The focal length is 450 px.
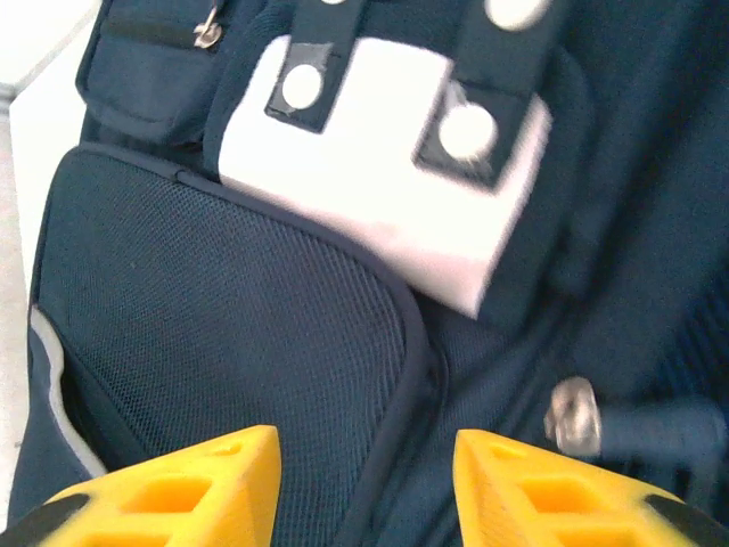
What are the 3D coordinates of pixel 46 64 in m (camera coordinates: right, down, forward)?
(-0.373, -0.243, 0.512)

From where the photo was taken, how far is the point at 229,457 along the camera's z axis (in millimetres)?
76

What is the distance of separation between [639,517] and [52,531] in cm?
7.6

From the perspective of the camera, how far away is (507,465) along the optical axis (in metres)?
0.073

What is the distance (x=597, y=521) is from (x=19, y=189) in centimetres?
75.6

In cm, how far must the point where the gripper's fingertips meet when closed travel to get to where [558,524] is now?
4.3

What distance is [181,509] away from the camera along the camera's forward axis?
72mm

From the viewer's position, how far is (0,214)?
1.955 feet

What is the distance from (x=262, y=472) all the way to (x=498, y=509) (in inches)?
1.59

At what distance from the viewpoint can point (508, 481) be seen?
68 mm

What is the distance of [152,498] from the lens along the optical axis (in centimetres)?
6.9

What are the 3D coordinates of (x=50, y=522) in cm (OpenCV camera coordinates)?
(-4.1, 3.2, 5.7)

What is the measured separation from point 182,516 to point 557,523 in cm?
5.0

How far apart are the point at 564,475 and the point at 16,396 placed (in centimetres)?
75.5

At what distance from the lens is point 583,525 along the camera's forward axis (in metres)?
0.058

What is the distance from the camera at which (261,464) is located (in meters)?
0.078

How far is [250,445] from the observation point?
80 mm

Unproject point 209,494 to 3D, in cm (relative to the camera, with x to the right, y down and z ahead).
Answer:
(-2.3, 3.2, 6.5)

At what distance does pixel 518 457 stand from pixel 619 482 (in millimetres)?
15
